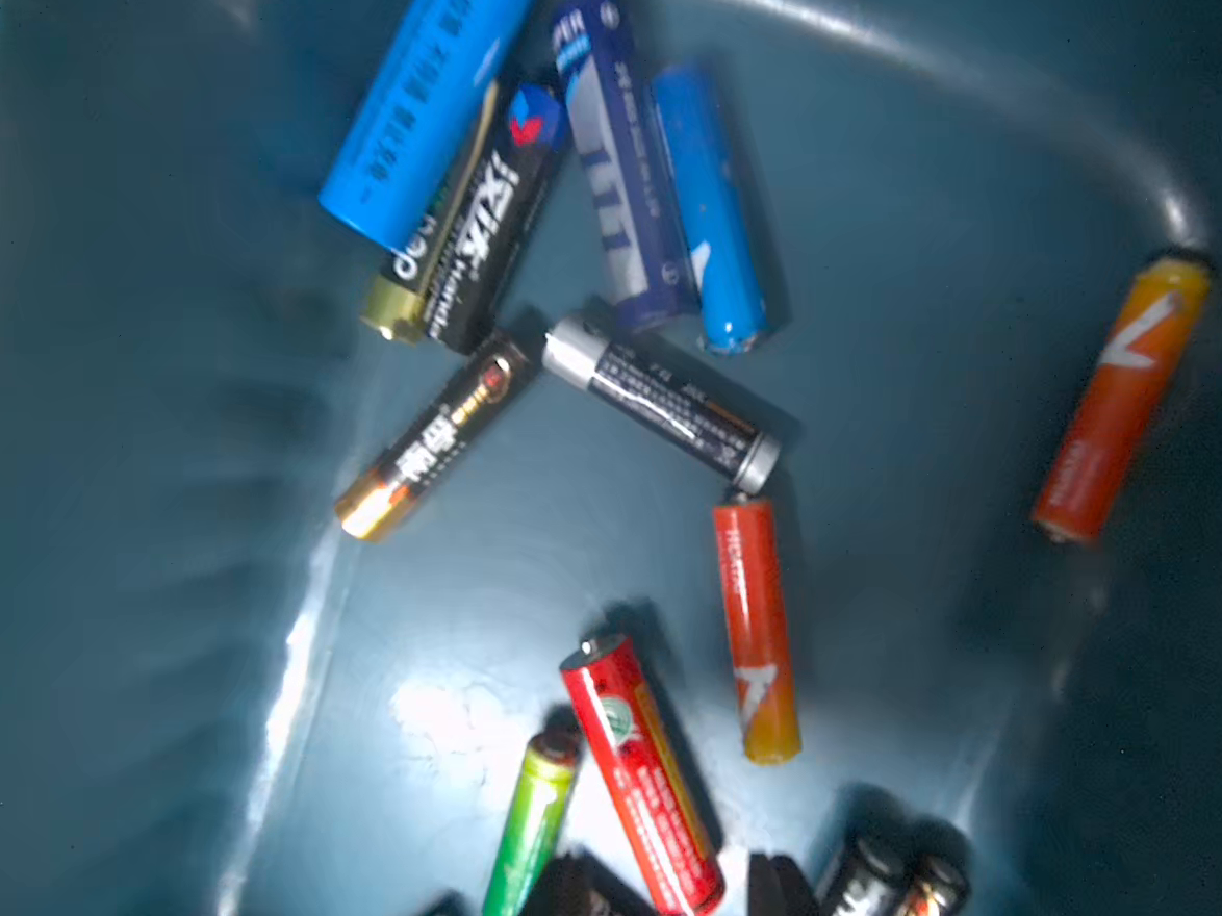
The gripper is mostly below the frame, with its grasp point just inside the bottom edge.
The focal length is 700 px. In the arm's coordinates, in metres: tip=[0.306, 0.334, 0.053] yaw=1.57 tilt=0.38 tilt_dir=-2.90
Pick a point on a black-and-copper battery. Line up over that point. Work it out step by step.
Black-and-copper battery: pixel (383, 497)
Spot straight below the gripper: (677, 801)
Error right in the picture ~ -0.052 m
Error up in the picture ~ 0.048 m
Picture right, in the arm's axes = (cos(yaw), sin(yaw)) = (cos(1.57), sin(1.57)) = (0.001, 1.000)
Picture up, in the arm's axes = (-sin(yaw), cos(yaw)) = (-1.000, 0.001)
Move = error right * picture right + error up * picture up = -0.052 * (0.001, 1.000) + 0.048 * (-1.000, 0.001) = (-0.048, -0.052) m
New position = tip + move = (0.306, 0.334) + (-0.048, -0.052) = (0.258, 0.282) m
Distance to move = sqrt((-0.048)**2 + (-0.052)**2) = 0.071 m
Already lined up (within 0.02 m)? 0.071 >= 0.02, so no
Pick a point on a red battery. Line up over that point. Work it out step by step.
Red battery: pixel (619, 717)
Spot straight below the gripper: (677, 801)
Error right in the picture ~ -0.010 m
Error up in the picture ~ 0.014 m
Picture right, in the arm's axes = (cos(yaw), sin(yaw)) = (cos(1.57), sin(1.57)) = (0.001, 1.000)
Picture up, in the arm's axes = (-sin(yaw), cos(yaw)) = (-1.000, 0.001)
Move = error right * picture right + error up * picture up = -0.010 * (0.001, 1.000) + 0.014 * (-1.000, 0.001) = (-0.014, -0.010) m
New position = tip + move = (0.306, 0.334) + (-0.014, -0.010) = (0.292, 0.324) m
Distance to move = sqrt((-0.014)**2 + (-0.010)**2) = 0.017 m
Already lined up (within 0.02 m)? 0.017 < 0.02, so yes
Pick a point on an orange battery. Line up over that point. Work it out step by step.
Orange battery: pixel (1174, 284)
Spot straight below the gripper: (677, 801)
Error right in the picture ~ 0.077 m
Error up in the picture ~ 0.081 m
Picture right, in the arm's axes = (cos(yaw), sin(yaw)) = (cos(1.57), sin(1.57)) = (0.001, 1.000)
Picture up, in the arm's axes = (-sin(yaw), cos(yaw)) = (-1.000, 0.001)
Move = error right * picture right + error up * picture up = 0.077 * (0.001, 1.000) + 0.081 * (-1.000, 0.001) = (-0.081, 0.077) m
New position = tip + move = (0.306, 0.334) + (-0.081, 0.077) = (0.225, 0.411) m
Distance to move = sqrt((-0.081)**2 + 0.077**2) = 0.112 m
Already lined up (within 0.02 m)? 0.112 >= 0.02, so no
